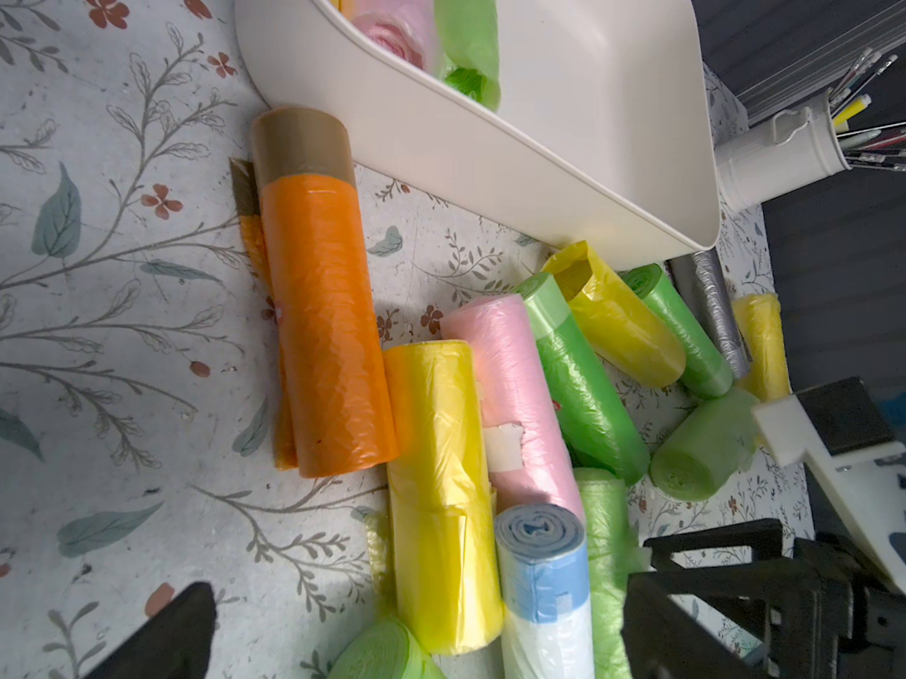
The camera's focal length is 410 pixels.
Q1. 7.3cm of clearance, enough for the orange roll at [332, 356]?
a. No b. Yes
A1. b

Q2. Which object, the yellow roll at [631, 338] or the pink roll at [528, 461], has more distance to the camera?
a. the yellow roll b. the pink roll
A2. a

Q3. I'd like to know which is nearer the camera: the orange roll at [332, 356] or the green roll at [602, 438].
a. the green roll b. the orange roll
A3. b

